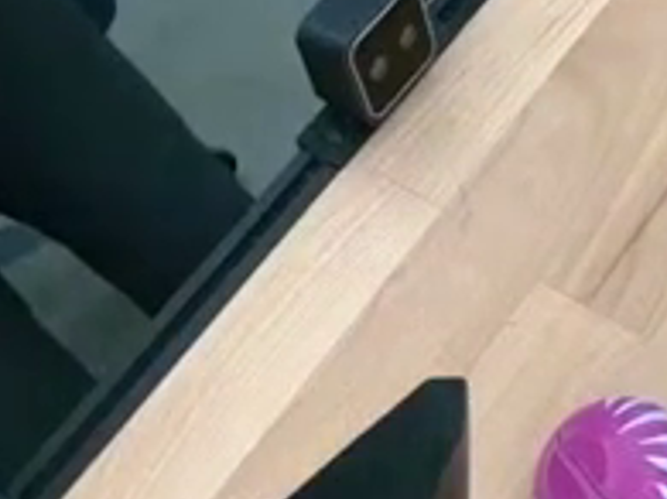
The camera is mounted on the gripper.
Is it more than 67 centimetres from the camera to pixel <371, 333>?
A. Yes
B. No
B.
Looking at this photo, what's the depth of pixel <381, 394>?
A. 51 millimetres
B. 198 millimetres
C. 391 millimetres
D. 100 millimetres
C.
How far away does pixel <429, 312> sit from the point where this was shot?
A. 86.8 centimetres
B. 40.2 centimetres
B.
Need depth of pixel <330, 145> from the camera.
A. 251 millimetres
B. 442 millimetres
B.
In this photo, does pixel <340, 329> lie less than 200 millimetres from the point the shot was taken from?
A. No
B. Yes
A.
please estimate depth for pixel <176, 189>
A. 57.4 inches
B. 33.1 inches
B.
